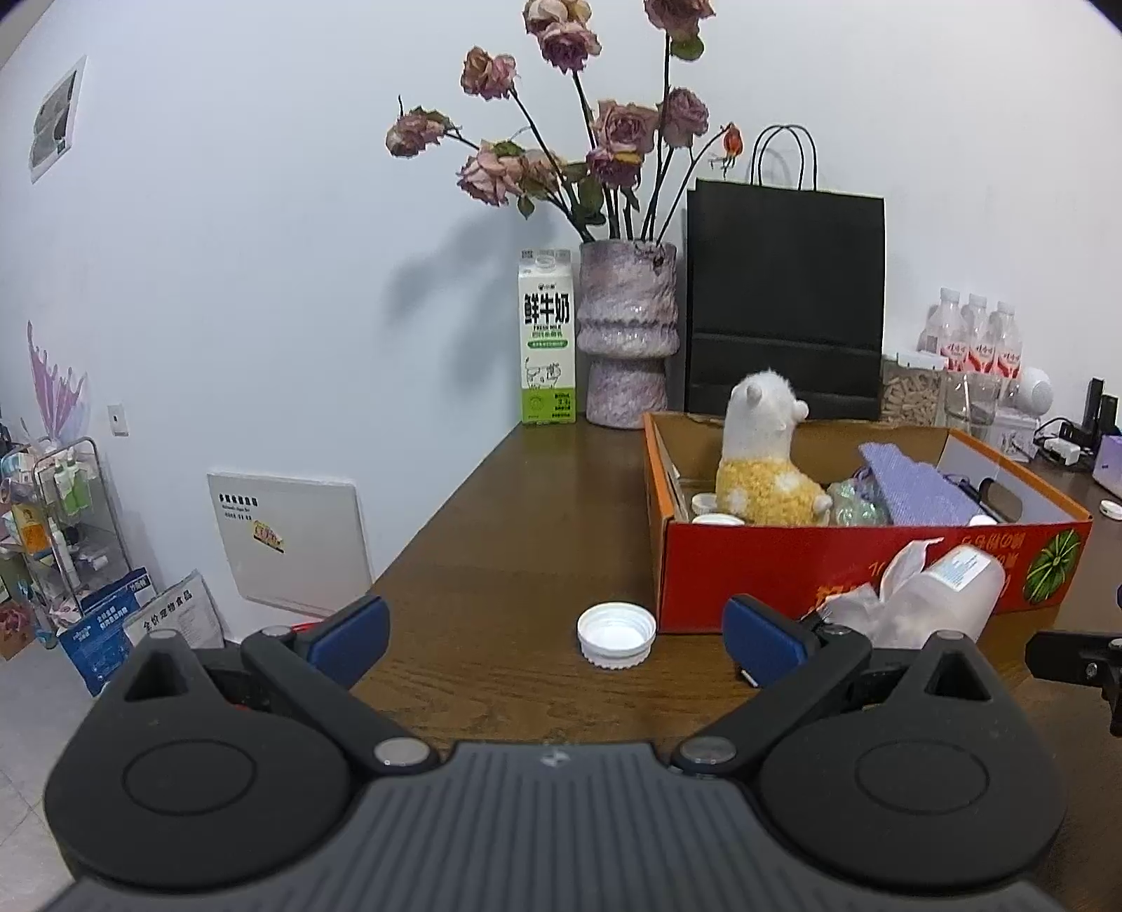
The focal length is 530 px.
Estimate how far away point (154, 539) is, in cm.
115.0
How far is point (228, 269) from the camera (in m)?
0.834
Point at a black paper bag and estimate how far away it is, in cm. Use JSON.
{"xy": [785, 270], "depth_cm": 57.4}
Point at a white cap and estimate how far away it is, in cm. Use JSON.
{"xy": [613, 631], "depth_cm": 26.3}
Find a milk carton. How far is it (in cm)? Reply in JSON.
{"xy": [547, 353], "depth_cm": 68.0}
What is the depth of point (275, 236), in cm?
79.6
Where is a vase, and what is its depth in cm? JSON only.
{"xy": [629, 309], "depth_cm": 61.4}
